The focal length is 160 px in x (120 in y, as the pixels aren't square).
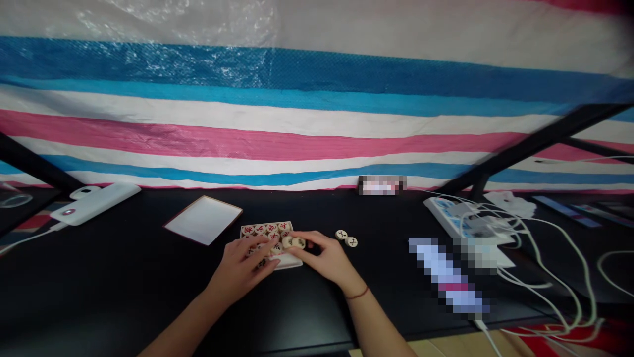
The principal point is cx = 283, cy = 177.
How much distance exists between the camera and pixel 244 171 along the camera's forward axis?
0.34 meters

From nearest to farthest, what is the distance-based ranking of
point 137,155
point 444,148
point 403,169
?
1. point 137,155
2. point 444,148
3. point 403,169

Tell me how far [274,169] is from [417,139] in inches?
12.30

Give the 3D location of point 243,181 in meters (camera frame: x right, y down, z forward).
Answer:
(-0.098, 0.012, 0.384)

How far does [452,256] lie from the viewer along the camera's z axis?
352 mm

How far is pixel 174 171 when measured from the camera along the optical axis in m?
0.35

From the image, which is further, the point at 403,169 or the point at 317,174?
the point at 403,169

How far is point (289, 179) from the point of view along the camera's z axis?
40.1 centimetres

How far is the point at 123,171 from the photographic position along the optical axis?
363mm

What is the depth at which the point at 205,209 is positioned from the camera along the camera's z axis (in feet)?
1.27

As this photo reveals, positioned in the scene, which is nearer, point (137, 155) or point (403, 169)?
point (137, 155)

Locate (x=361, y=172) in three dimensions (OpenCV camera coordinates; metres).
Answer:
(0.234, -0.021, 0.465)

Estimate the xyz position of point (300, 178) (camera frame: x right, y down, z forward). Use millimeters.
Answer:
(45, 4, 411)

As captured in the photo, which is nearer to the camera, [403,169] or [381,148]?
[381,148]

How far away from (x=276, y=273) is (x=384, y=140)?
459mm

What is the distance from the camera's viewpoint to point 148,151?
0.28 meters

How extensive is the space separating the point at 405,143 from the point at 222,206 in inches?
18.30

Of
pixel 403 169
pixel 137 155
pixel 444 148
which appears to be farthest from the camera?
pixel 403 169

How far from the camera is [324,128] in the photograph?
0.870 ft

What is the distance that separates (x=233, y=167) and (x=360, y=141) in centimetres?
26.3

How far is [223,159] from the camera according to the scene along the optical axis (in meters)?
0.32

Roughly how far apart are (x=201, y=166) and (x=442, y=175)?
701 mm

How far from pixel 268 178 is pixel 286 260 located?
0.23m
